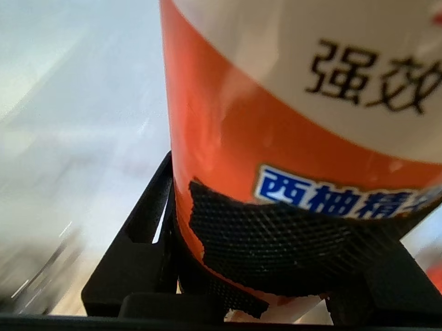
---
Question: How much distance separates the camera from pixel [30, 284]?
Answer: Roughly 0.637 m.

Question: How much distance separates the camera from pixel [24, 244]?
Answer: Roughly 0.694 m.

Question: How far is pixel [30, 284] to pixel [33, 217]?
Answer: Roughly 0.147 m.

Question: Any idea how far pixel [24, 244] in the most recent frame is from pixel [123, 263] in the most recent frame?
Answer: Roughly 0.771 m.

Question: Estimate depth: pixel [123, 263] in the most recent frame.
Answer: Roughly 0.081 m.

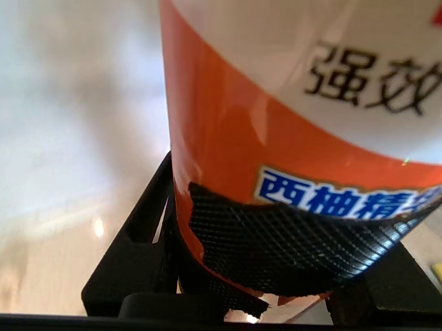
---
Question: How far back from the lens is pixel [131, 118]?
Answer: Roughly 0.534 m.

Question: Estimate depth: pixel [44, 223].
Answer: Roughly 0.606 m.

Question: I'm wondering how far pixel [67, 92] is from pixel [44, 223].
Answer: Roughly 0.312 m.

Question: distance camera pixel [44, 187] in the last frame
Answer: Roughly 0.546 m.

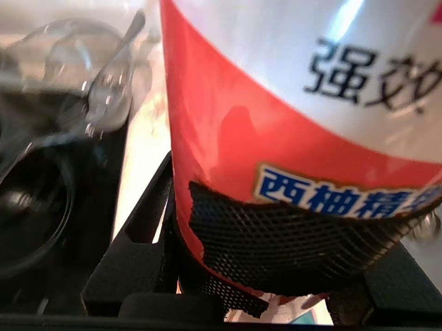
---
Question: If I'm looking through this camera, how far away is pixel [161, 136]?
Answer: Roughly 0.461 m.

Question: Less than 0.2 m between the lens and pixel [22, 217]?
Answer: No.

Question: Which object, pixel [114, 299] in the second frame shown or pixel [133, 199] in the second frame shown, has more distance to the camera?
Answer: Pixel [133, 199] in the second frame shown.

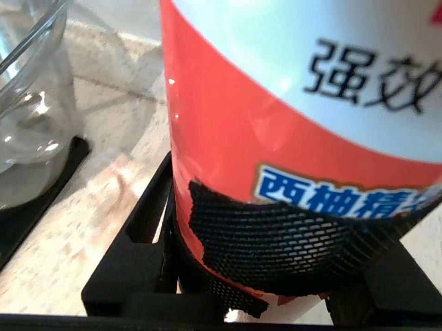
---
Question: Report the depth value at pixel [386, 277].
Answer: Roughly 0.077 m.

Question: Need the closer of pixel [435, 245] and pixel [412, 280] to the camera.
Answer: Pixel [412, 280].

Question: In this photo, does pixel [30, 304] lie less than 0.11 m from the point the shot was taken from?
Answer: No.

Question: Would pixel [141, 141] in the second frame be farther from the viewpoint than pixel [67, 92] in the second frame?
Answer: Yes.

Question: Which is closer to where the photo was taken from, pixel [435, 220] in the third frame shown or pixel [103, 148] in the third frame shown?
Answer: Pixel [103, 148] in the third frame shown.

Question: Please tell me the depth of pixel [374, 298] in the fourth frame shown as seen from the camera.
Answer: Roughly 0.073 m.

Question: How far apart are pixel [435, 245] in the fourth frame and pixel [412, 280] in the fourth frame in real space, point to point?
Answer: Roughly 0.138 m.

